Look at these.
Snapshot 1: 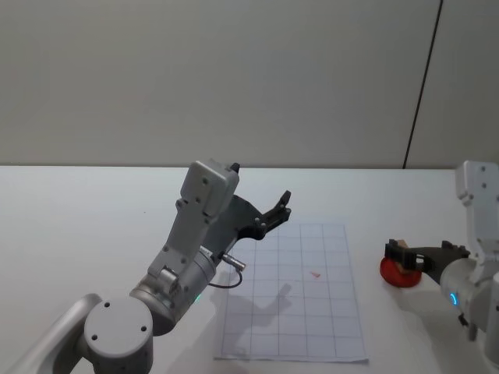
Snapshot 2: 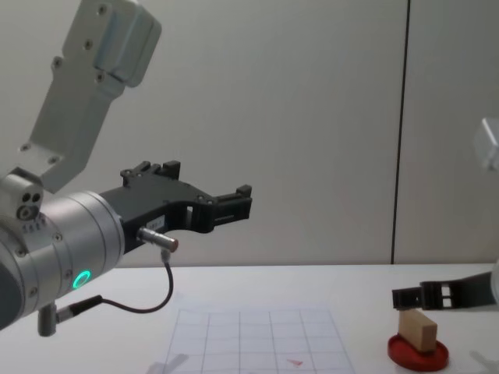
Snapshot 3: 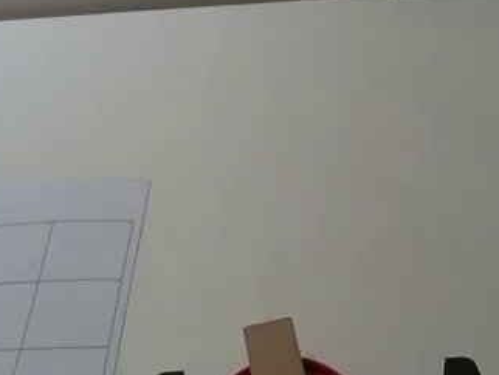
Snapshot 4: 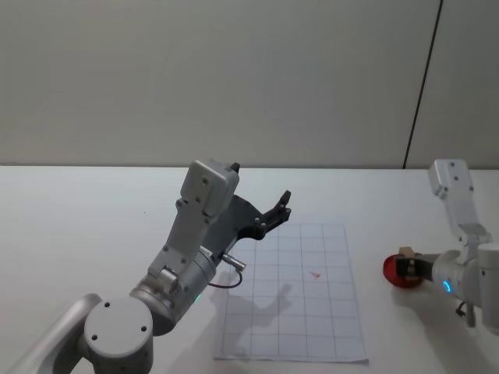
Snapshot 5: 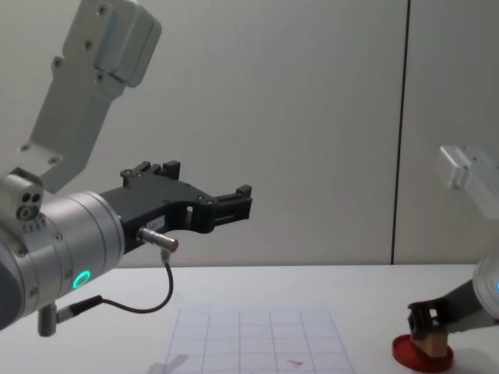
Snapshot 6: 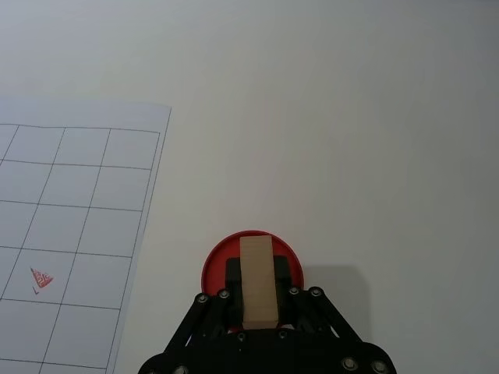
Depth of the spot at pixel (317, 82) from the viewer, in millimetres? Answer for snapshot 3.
354
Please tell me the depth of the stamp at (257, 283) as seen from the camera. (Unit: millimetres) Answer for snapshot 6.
163
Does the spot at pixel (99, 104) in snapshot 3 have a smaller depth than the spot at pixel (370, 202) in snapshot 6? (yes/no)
no
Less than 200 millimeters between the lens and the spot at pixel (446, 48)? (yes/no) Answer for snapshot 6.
no
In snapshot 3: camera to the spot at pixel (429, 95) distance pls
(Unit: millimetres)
338
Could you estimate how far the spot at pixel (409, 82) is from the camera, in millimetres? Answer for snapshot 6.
267
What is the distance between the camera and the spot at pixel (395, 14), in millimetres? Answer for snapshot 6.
292
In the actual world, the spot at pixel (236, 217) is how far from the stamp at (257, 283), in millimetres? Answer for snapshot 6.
74
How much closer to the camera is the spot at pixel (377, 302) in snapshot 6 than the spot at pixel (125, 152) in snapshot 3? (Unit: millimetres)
135
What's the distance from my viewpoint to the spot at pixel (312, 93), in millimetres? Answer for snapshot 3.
350
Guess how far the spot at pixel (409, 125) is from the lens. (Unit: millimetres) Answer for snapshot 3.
327
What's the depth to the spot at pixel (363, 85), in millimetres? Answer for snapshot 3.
348
